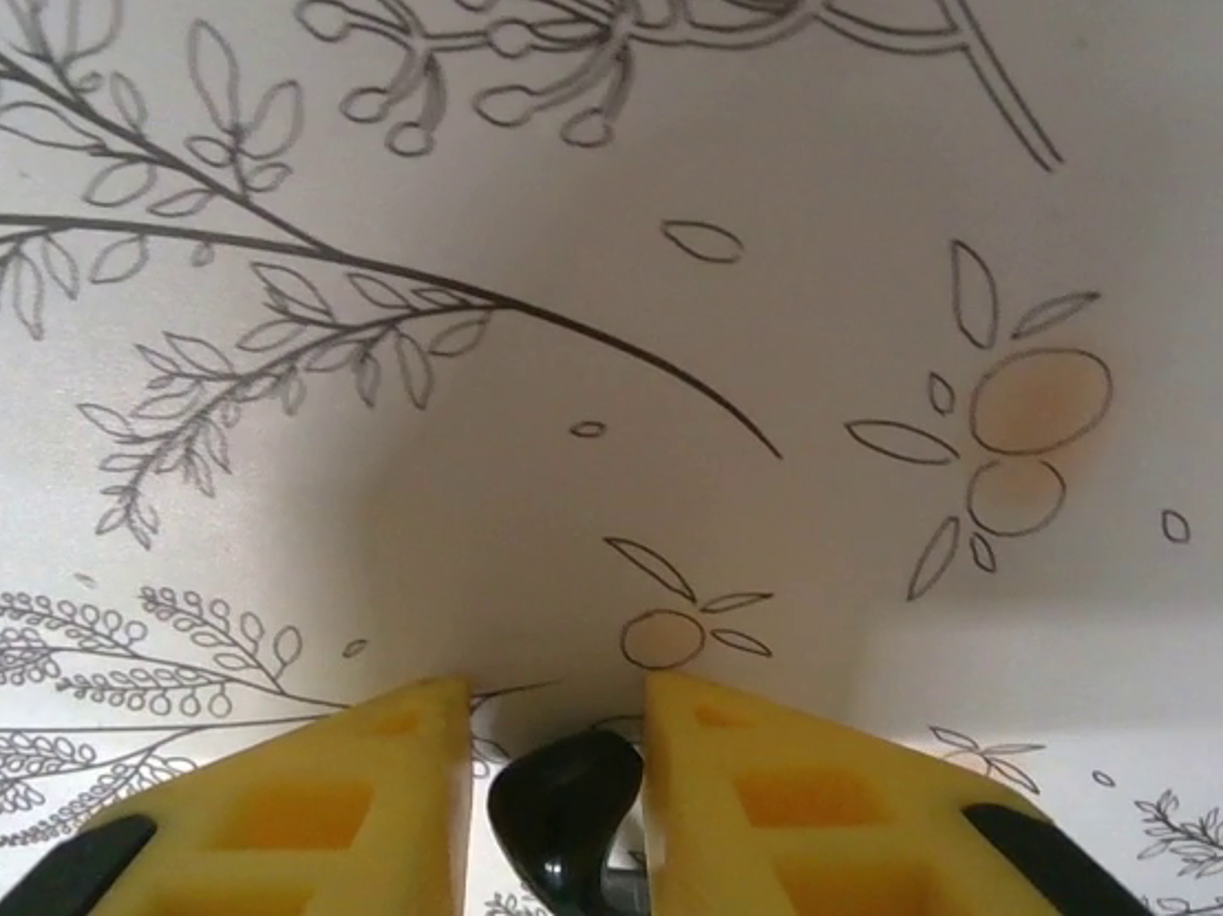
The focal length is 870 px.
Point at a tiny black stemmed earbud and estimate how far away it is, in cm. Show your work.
Pixel: (559, 804)
Endpoints: (493, 827), (621, 823)
Size in pixels = sqrt((621 - 493)^2 + (827 - 823)^2) = 128 px
True size ≈ 1.4 cm
Depth = focal length * true size / size in pixels = 870 * 1.4 / 128 = 9.5 cm
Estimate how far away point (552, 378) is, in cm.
7.7
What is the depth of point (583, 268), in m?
0.072
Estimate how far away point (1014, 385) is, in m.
0.077
